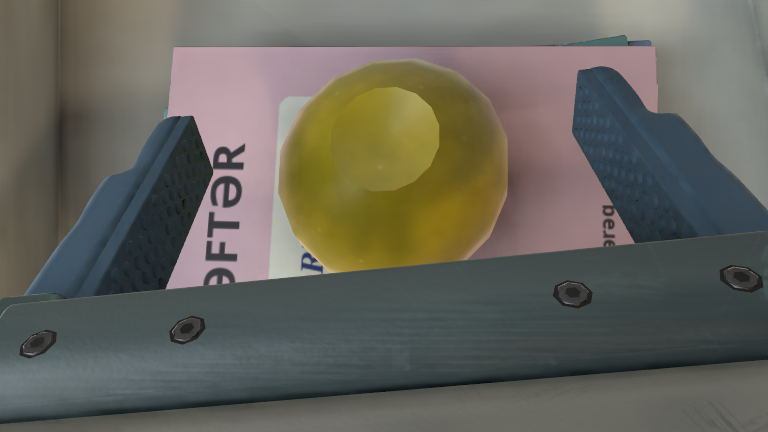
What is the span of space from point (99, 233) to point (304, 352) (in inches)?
2.73

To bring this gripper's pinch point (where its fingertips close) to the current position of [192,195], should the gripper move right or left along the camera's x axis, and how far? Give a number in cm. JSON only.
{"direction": "left", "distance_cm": 5.3}

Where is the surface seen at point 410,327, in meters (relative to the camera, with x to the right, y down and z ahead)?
(0.003, 0.014, 0.070)

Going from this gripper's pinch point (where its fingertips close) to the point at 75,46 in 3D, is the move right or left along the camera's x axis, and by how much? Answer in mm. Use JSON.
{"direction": "left", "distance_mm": 169}

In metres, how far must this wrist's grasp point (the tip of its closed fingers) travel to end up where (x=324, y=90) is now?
0.02

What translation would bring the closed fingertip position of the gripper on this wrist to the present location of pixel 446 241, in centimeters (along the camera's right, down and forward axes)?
(1.8, 3.4, 0.2)

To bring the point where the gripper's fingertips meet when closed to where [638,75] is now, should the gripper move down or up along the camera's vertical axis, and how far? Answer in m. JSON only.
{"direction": "up", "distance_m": 0.031}

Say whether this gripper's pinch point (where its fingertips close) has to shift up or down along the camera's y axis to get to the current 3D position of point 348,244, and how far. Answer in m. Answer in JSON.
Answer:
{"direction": "down", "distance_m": 0.035}

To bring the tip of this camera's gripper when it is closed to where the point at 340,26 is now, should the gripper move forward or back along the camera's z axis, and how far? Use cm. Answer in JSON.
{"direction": "forward", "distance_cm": 13.3}

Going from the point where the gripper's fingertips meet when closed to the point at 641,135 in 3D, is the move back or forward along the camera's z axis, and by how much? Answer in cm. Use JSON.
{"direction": "back", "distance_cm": 3.9}

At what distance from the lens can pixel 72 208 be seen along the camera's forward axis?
0.958 feet

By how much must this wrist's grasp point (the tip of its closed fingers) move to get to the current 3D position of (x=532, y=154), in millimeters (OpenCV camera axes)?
(60, 2, 65)

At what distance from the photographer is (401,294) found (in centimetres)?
7.5

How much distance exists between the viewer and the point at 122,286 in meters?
0.11

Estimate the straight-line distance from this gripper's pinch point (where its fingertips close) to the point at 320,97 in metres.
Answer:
0.02

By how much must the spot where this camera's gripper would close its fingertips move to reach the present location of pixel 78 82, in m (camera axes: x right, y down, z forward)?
(-0.165, -0.045, 0.140)

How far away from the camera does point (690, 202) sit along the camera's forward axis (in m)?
0.10

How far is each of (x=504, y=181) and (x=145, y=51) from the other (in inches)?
8.80

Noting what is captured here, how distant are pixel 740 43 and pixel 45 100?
353 mm

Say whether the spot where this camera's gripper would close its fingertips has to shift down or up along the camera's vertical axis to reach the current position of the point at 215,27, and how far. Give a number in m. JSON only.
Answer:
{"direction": "up", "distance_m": 0.075}
